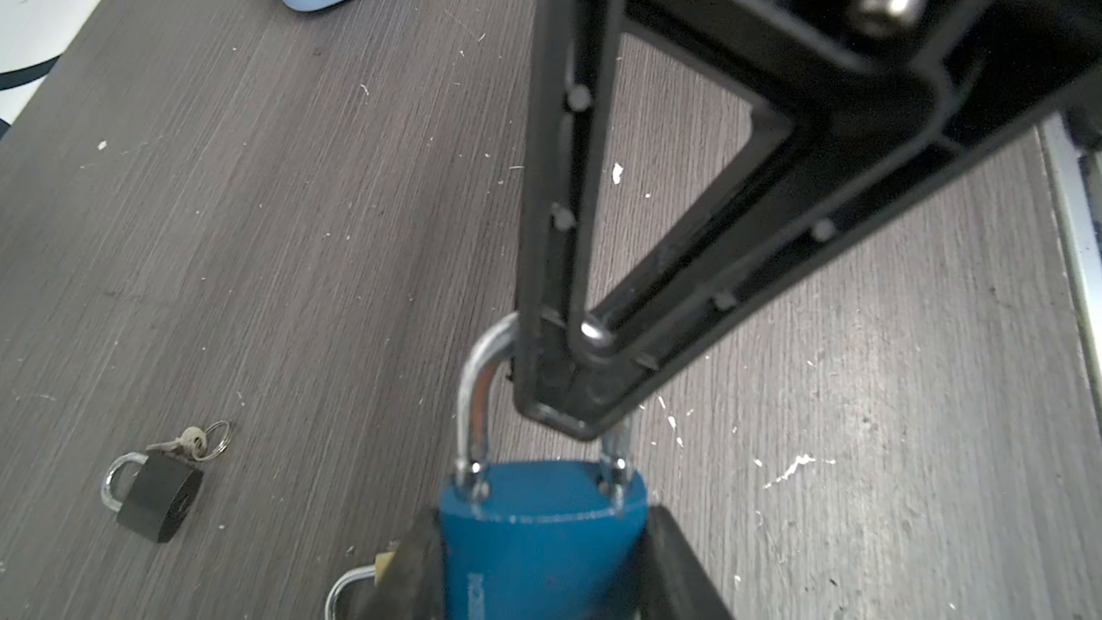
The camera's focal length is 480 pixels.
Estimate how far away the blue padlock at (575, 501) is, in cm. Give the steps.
Actual span ≈ 3.7 cm
Opposite edges: (444, 489), (646, 509)
Apparent span = √((646 - 444)² + (509 - 489)²) = 203 px
Distance = focal length × actual span / apparent span = 480 × 3.7 / 203 = 8.7 cm
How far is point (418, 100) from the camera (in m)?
0.326
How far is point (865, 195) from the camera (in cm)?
6.2
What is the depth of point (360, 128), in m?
0.325
